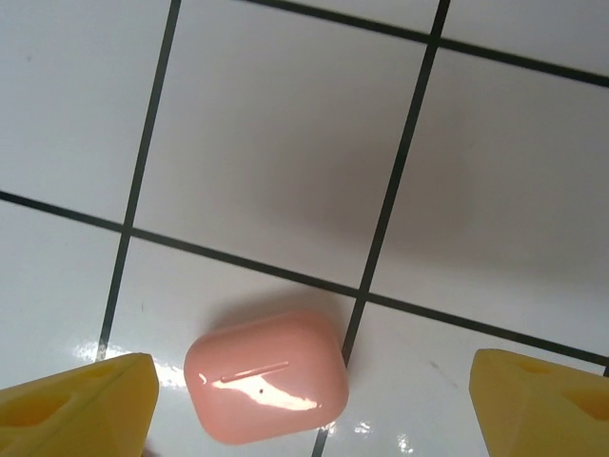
the salmon-pink charging case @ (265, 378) lateral side relative to the gripper: left
the salmon-pink charging case range from camera: 0.14 m
